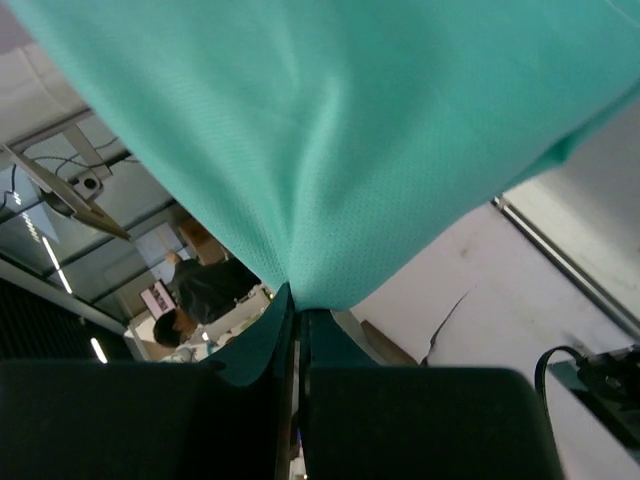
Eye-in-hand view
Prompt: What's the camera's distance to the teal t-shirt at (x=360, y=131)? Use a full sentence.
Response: In camera coordinates, the teal t-shirt at (x=360, y=131) has a depth of 4.9 in.

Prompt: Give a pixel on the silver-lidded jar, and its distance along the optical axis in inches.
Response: I can't tell, because I don't see any silver-lidded jar.

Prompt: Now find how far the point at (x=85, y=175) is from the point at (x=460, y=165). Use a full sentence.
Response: The distance separating the point at (x=460, y=165) and the point at (x=85, y=175) is roughly 35.2 in.

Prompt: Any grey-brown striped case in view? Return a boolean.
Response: false

